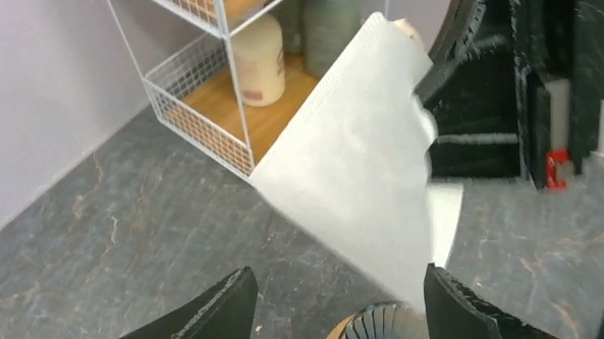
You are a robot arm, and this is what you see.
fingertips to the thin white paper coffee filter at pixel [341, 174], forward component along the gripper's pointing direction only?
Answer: 6.6 cm
